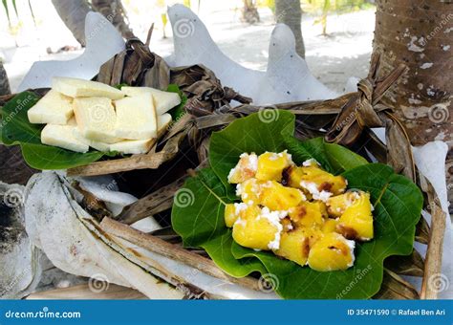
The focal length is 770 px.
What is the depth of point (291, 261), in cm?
85.5
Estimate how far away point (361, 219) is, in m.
0.860
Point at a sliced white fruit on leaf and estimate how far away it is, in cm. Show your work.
Position in the image: (84, 88)
Edge pixels: (52, 83), (123, 94)
Apparent size = √((123 − 52)² + (94 − 83)²) = 72 px
Actual size ≈ 9.5 cm
Distance from the camera = focal length × actual size / apparent size = 770 × 9.5 / 72 = 101.6 cm
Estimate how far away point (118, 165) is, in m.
0.945
